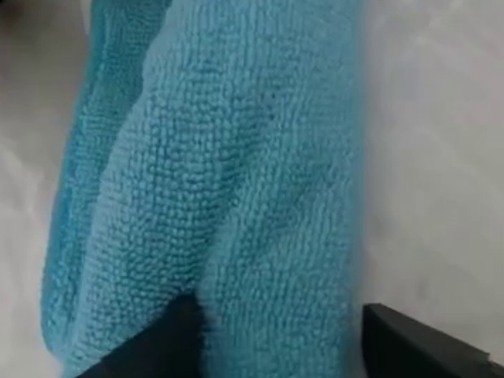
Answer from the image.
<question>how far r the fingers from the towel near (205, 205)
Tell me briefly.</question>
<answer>The fingertips are 3 centimeters from the towel.</answer>
